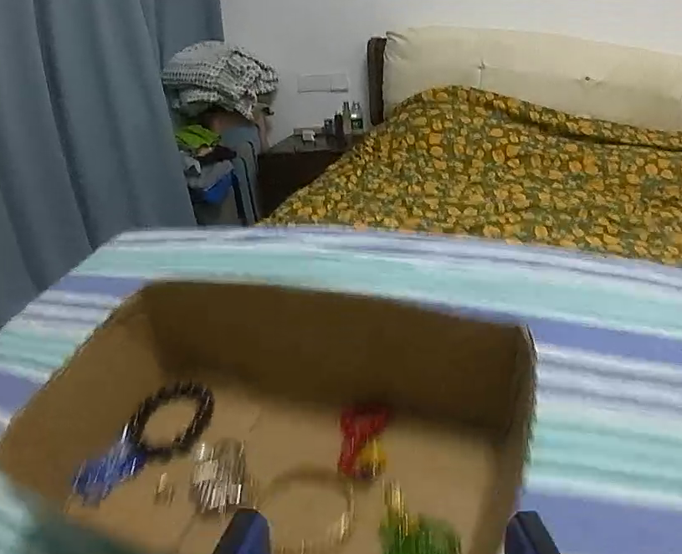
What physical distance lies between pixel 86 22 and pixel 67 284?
1339 mm

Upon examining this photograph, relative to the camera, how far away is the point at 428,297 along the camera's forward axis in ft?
1.630

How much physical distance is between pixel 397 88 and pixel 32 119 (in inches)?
57.10

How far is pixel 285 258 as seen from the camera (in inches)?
23.92

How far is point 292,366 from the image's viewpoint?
0.377 metres

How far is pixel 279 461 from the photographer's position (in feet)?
1.079

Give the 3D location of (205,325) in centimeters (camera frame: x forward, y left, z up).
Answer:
(39.2, 10.6, -3.6)

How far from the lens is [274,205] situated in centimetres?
244.6

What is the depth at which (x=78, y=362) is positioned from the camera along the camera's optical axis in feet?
1.108

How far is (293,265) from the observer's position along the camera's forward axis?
587 millimetres

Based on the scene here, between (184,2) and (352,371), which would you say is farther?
(184,2)

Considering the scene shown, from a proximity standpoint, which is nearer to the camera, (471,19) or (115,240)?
(115,240)

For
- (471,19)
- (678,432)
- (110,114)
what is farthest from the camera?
(471,19)

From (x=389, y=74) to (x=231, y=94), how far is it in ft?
2.250

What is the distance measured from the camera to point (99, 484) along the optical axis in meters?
0.317

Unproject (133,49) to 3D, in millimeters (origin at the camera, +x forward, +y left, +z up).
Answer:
(1676, 768, 875)

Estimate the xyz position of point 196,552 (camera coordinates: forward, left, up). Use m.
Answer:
(0.268, 0.091, -0.161)

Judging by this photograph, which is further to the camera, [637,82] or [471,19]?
[471,19]

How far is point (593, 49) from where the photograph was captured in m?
1.768

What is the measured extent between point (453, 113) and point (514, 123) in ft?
0.779

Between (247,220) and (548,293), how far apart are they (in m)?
2.064

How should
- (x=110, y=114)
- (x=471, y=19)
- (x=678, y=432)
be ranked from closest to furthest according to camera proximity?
1. (x=678, y=432)
2. (x=110, y=114)
3. (x=471, y=19)

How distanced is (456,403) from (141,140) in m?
1.767
